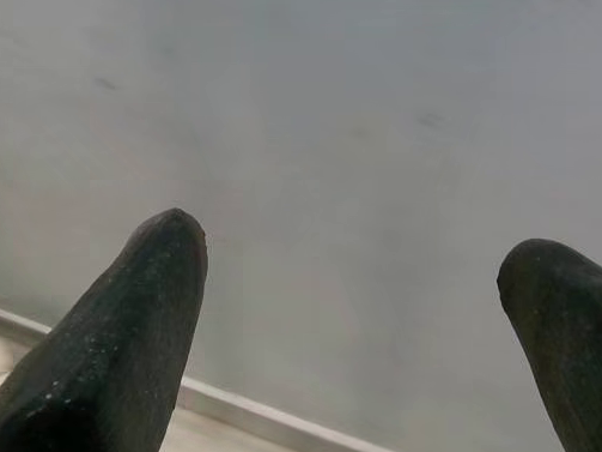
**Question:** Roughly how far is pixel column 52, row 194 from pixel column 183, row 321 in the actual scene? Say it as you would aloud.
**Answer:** Eighty-six centimetres.

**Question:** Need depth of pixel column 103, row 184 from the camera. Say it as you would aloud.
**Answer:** Eighty centimetres.

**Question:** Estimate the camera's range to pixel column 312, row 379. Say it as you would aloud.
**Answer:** Eighty centimetres.

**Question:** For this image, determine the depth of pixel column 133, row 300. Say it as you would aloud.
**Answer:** Seven centimetres.

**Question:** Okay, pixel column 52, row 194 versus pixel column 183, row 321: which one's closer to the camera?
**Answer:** Pixel column 183, row 321.

